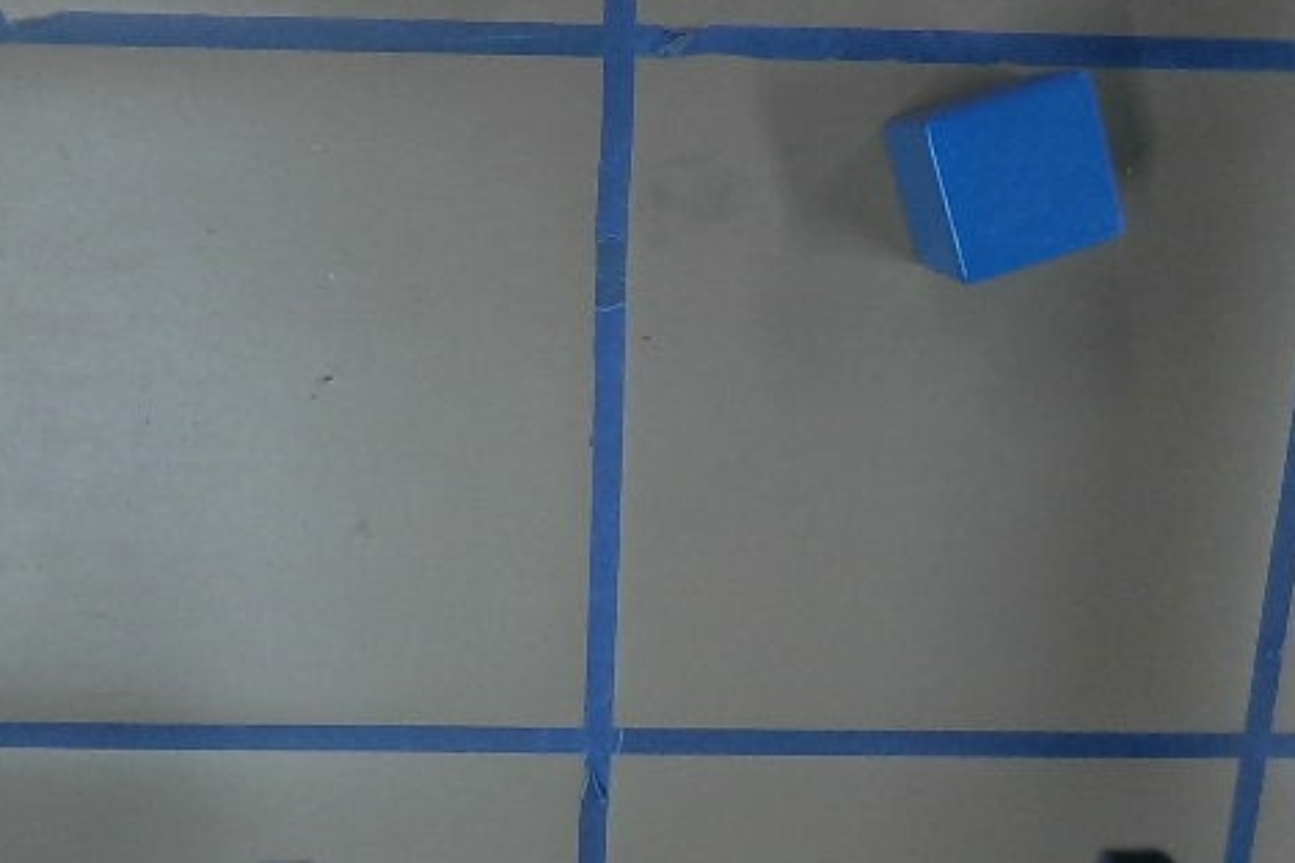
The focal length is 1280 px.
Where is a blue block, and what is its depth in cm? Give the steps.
Pixel: (1004, 175)
Edges: (904, 208), (1106, 152)
Apparent size = √((1106 - 904)² + (208 - 152)²) = 210 px
Actual size ≈ 6.2 cm
Depth = focal length × actual size / apparent size = 1280 × 6.2 / 210 = 37.8 cm
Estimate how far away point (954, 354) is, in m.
0.429
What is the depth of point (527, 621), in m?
0.447
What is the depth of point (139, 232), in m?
0.412
